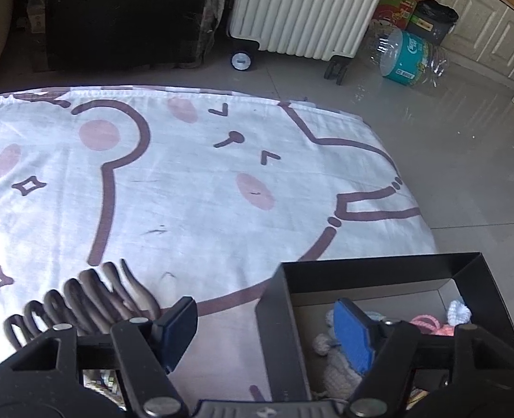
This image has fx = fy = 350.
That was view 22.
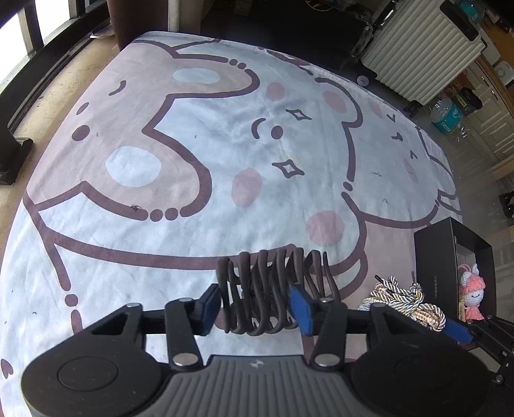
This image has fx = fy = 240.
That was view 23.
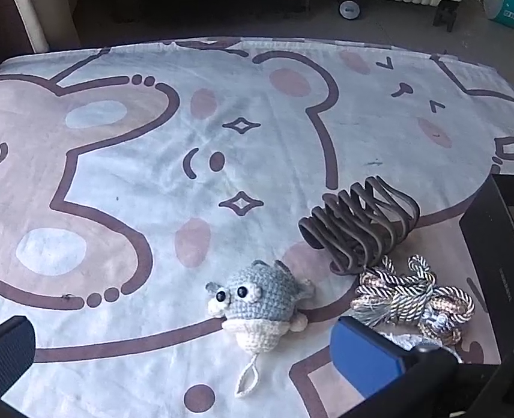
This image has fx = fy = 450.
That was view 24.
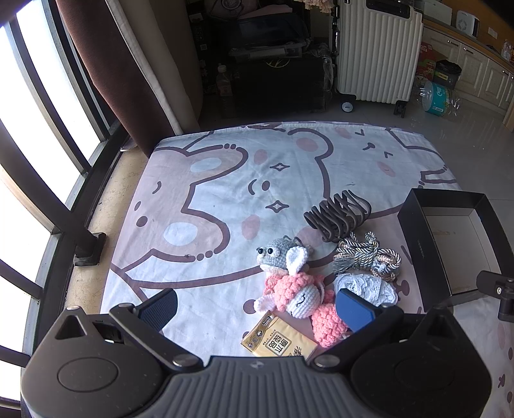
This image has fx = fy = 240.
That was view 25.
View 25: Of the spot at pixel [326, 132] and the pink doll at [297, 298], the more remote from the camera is the spot at pixel [326, 132].
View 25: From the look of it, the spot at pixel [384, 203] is 38 centimetres from the camera.
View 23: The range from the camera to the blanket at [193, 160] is 23 centimetres.
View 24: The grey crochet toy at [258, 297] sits 29 centimetres from the camera.
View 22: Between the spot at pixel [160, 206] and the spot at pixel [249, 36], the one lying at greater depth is the spot at pixel [249, 36].
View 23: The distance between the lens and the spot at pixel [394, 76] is 64 centimetres.
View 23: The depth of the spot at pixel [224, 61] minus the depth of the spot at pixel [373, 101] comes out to -7 centimetres.
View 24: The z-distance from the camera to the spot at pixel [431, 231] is 39 centimetres.
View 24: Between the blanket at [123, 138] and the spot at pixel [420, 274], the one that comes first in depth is the spot at pixel [420, 274].
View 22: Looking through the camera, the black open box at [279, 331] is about 21 centimetres away.
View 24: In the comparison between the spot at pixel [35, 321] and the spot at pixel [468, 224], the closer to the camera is the spot at pixel [35, 321].
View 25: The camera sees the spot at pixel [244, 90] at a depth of 75 centimetres.
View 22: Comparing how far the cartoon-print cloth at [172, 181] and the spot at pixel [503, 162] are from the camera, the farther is the spot at pixel [503, 162].
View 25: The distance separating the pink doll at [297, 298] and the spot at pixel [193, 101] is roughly 70 centimetres.
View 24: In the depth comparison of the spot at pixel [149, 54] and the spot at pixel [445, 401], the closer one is the spot at pixel [445, 401].
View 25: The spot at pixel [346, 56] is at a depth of 67 centimetres.
